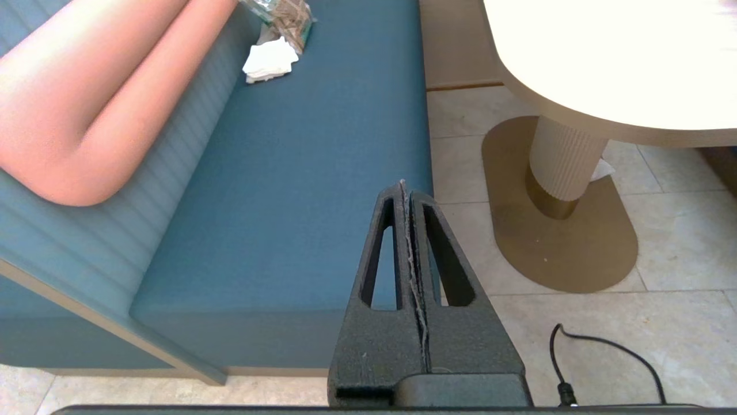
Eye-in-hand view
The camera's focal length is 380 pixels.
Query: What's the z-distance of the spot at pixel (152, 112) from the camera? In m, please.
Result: 0.725 metres from the camera.
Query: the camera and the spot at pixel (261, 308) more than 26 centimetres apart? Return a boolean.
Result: true
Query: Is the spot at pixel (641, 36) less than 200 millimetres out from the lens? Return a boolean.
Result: false
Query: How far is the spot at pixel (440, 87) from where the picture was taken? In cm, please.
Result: Roughly 169.0 centimetres.
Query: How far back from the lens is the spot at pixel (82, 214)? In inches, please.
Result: About 25.2 inches from the camera.
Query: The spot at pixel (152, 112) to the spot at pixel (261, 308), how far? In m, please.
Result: approx 0.437 metres
